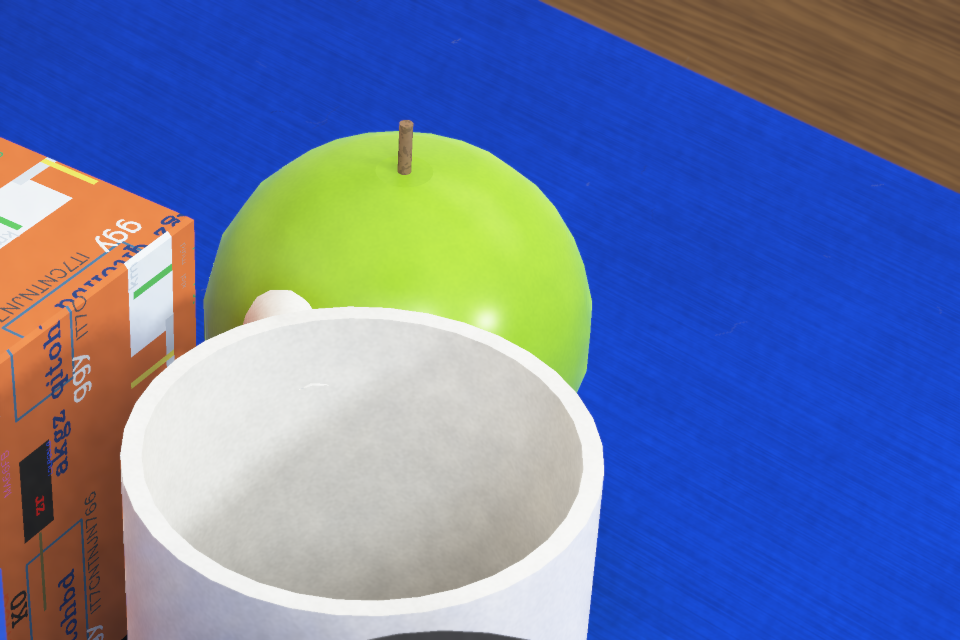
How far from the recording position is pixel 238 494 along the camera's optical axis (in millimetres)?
412

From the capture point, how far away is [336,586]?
1.420 feet

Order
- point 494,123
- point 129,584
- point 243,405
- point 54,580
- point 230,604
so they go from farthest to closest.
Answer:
point 494,123 > point 54,580 > point 243,405 > point 129,584 > point 230,604

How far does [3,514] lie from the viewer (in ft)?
1.355

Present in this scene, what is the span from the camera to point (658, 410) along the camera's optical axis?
52.3 cm

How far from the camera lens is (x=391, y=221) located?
457 millimetres

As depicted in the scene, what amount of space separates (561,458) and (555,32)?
10.57 inches

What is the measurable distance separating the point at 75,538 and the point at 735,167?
218 mm

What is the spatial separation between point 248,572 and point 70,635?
41 millimetres

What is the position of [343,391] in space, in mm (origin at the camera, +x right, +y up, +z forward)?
(-22, -11, 408)

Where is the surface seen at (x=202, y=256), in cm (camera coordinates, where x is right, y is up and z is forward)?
(-6.0, 1.4, 55.8)

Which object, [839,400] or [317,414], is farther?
[839,400]

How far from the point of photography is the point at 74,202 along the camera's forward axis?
43.1cm

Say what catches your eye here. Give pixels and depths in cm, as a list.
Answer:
- mug (358, 483): 42.0 cm

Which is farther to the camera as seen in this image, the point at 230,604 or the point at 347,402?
the point at 347,402

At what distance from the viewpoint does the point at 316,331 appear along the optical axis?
400mm

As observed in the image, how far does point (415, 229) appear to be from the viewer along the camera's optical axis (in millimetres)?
456
